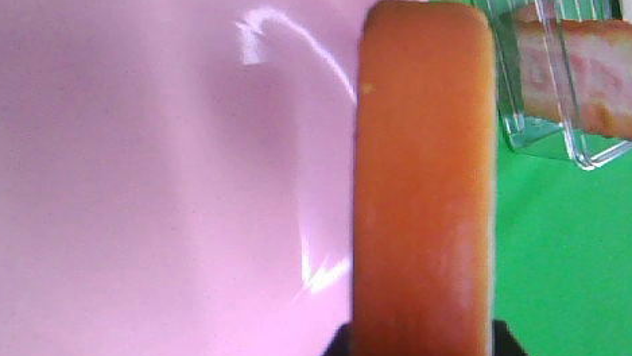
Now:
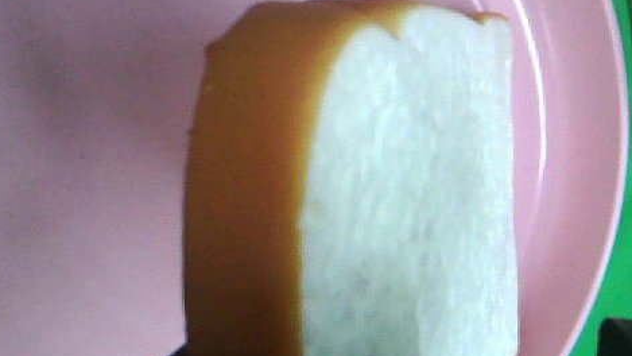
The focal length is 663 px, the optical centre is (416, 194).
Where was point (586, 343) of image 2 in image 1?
hidden
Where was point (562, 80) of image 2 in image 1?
hidden
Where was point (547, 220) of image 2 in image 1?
hidden
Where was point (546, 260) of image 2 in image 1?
hidden
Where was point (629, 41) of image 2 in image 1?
hidden
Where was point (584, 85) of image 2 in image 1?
hidden
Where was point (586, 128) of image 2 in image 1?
hidden
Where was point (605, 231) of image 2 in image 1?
hidden
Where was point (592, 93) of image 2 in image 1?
hidden
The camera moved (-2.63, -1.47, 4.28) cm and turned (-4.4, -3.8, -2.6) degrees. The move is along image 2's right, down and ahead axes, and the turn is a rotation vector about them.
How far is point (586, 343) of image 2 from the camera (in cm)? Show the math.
Match in image 1: hidden, so can't triangulate
Depth ~ 26.5 cm
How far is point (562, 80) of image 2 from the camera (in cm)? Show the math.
Match in image 1: hidden, so can't triangulate
Depth ~ 21.4 cm
